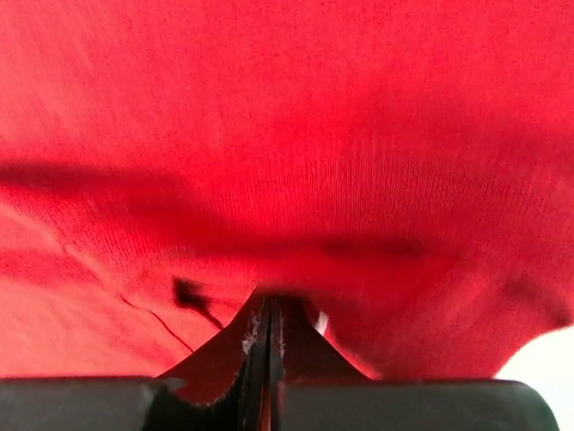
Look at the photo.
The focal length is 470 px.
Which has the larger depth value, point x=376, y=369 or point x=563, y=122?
Checking point x=376, y=369 against point x=563, y=122, the farther from the camera turns out to be point x=376, y=369.
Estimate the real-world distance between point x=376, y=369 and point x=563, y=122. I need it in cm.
A string stretched from point x=376, y=369 to point x=563, y=122 would measure 8.4 centimeters.
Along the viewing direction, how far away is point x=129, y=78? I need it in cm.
Point x=129, y=78 lies at roughly 11.1 centimeters from the camera.
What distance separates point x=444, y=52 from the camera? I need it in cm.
Point x=444, y=52 lies at roughly 9.7 centimeters from the camera.
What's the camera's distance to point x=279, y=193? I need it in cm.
The camera sees point x=279, y=193 at a depth of 12.0 centimeters.
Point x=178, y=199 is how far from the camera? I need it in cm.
The distance from the camera to point x=178, y=199 is 13.0 centimeters.
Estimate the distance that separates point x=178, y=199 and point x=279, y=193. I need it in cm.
In the real scene, point x=178, y=199 and point x=279, y=193 are separated by 3.0 centimeters, point to point.
